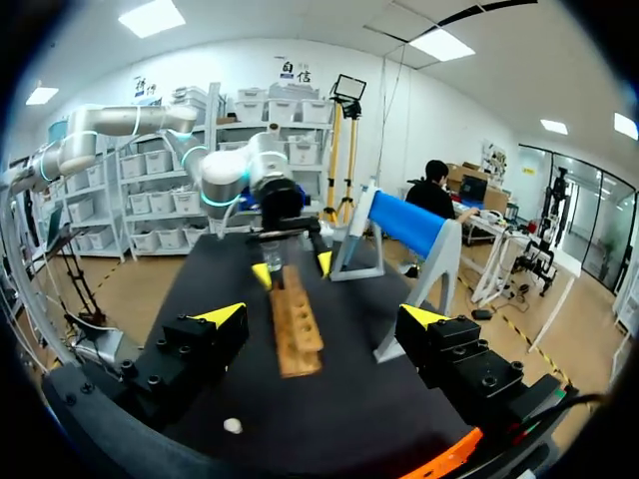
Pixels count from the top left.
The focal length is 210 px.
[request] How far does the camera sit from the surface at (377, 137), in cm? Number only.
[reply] 251.5
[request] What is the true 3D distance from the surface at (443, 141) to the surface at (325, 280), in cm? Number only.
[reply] 337.2
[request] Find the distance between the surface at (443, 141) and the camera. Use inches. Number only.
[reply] 110.1
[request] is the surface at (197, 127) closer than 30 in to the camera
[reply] nope
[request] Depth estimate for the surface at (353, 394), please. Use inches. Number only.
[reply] 10.5
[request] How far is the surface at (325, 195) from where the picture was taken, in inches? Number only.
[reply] 100.5
